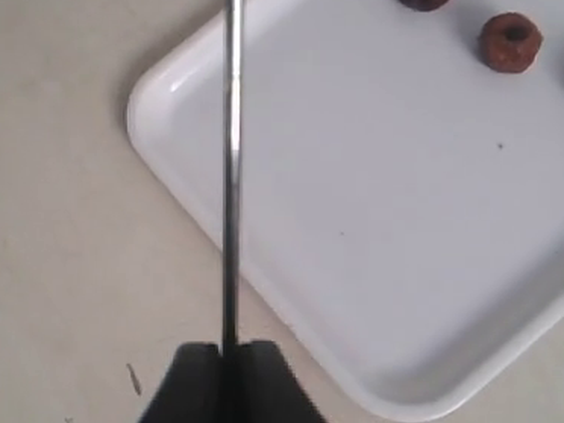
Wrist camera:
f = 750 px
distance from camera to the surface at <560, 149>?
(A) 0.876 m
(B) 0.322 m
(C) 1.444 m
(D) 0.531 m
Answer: (B)
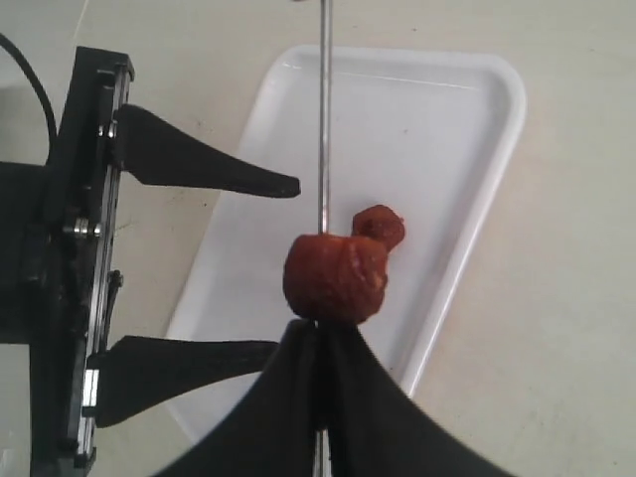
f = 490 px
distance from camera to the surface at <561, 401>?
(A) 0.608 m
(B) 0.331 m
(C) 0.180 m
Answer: (C)
